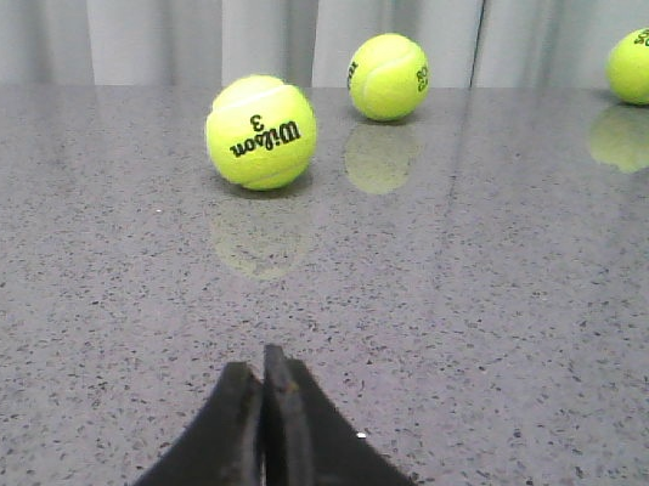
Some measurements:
I'm about to grab the Wilson ball @ 261,122. How wide is it? Report lengths in centimetres. Number only. 6.6
At what distance from the camera does the Wilson ball @ 261,122 appear? Report lengths in centimetres. Number only. 33.7
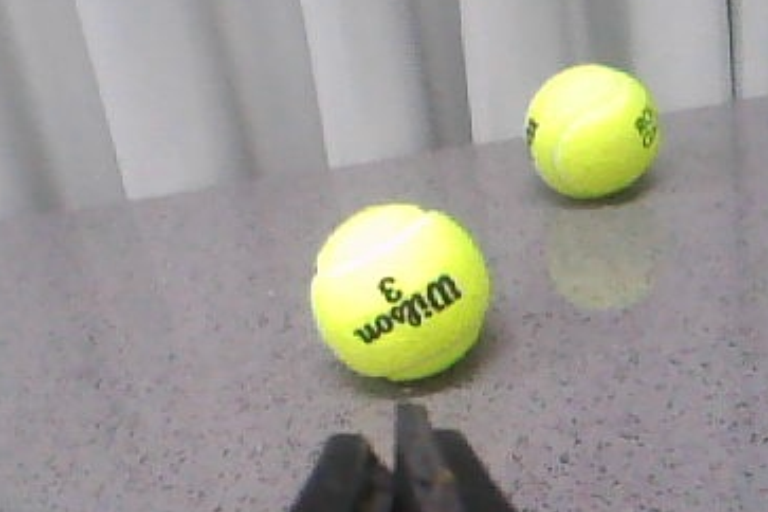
At what distance from the camera does the Wilson ball @ 398,280 appear? Report lengths in centimetres. Number only. 36.7
